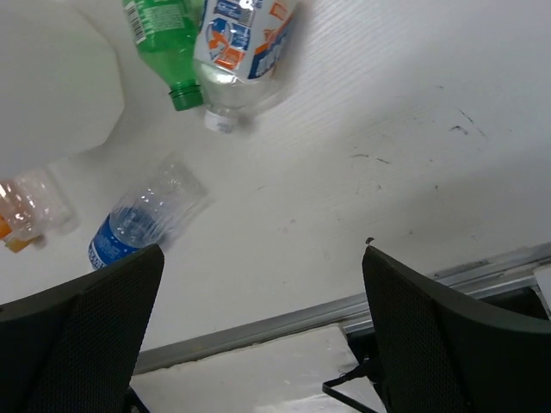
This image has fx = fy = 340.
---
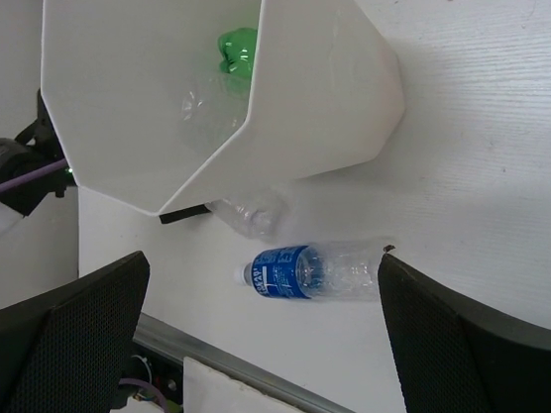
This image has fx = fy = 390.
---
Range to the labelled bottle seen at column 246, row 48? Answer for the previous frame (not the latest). The labelled bottle seen at column 246, row 48 sits 26.6 centimeters from the camera.
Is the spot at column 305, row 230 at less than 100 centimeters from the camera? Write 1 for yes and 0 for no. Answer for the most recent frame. 1
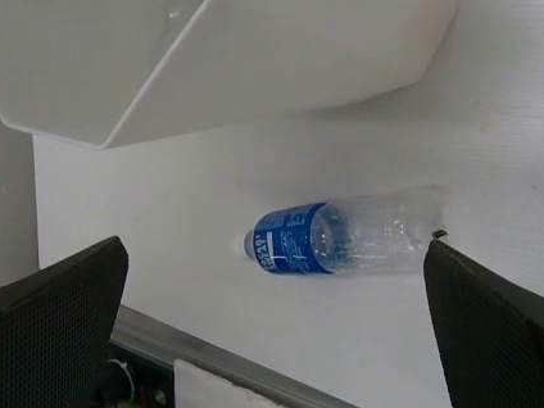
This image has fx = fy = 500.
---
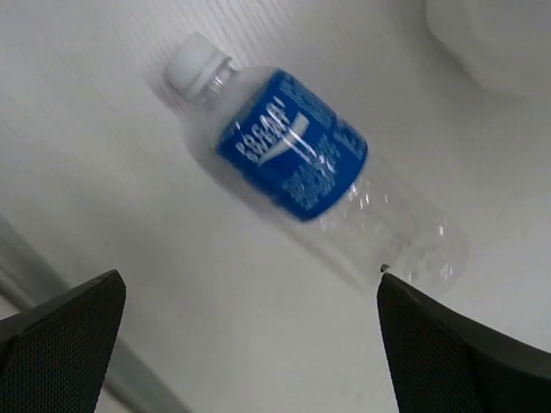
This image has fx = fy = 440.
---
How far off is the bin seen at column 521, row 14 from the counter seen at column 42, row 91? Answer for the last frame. The distance separating the counter seen at column 42, row 91 and the bin seen at column 521, row 14 is roughly 26.0 centimeters.
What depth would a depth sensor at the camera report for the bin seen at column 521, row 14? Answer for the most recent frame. Relative to the camera, the bin seen at column 521, row 14 sits at a depth of 22.8 centimeters.
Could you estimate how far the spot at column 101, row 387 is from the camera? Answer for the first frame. The camera is separated from the spot at column 101, row 387 by 9.8 centimeters.
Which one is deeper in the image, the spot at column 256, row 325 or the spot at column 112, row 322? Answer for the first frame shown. Between the spot at column 112, row 322 and the spot at column 256, row 325, the greater distance from the camera belongs to the spot at column 256, row 325.
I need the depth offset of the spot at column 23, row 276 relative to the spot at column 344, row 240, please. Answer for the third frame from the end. The range offset of the spot at column 23, row 276 beyond the spot at column 344, row 240 is 37.1 centimeters.
